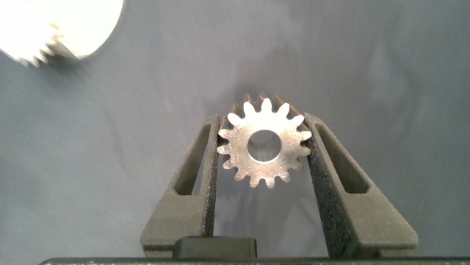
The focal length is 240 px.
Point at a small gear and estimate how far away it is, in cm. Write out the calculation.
Pixel: (266, 166)
Edges: (235, 179), (290, 108)
Apparent span = sqrt((290 - 235)^2 + (179 - 108)^2) = 90 px
Physical span: about 3.9 cm
Distance from the camera = focal length * physical span / apparent span = 240 * 3.9 / 90 = 10.4 cm
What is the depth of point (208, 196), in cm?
7.4
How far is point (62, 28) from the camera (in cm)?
20.1
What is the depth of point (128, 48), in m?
0.213
